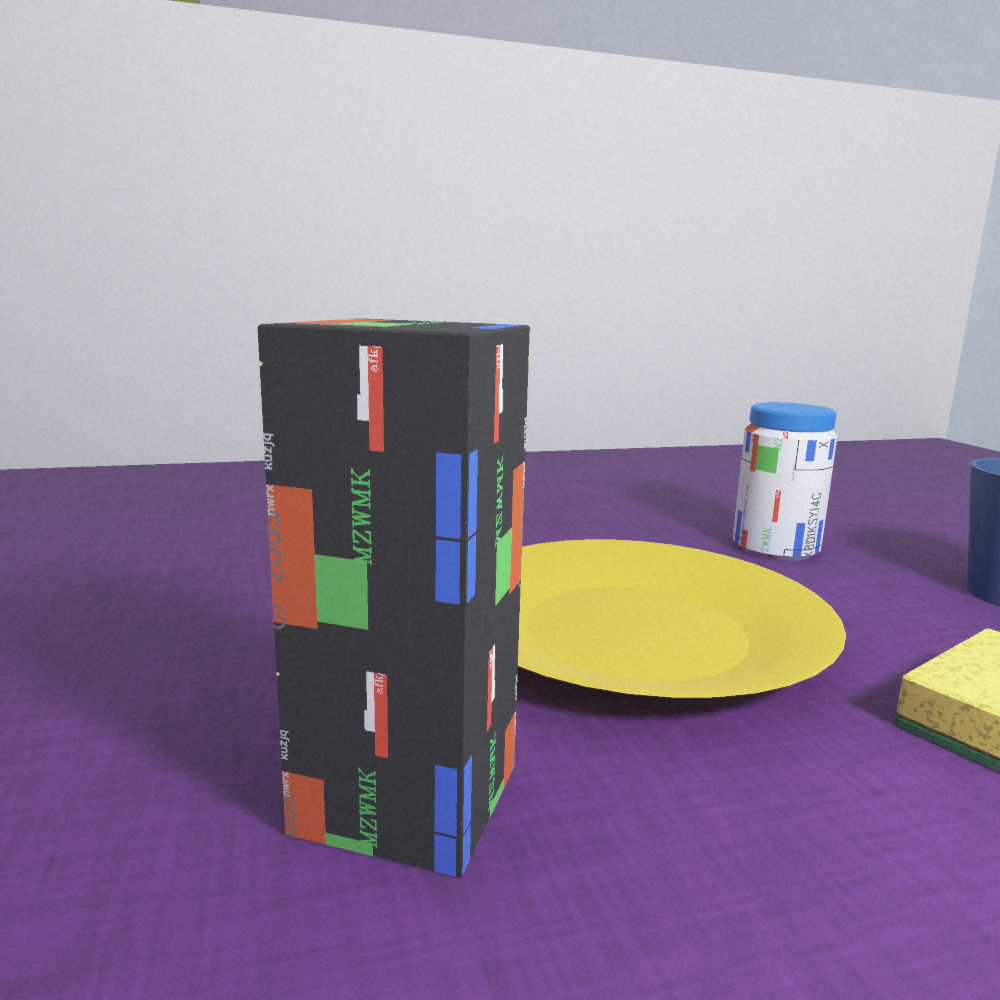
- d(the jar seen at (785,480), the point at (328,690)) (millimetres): 444
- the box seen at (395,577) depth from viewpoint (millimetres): 256
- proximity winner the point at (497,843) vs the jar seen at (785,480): point at (497,843)
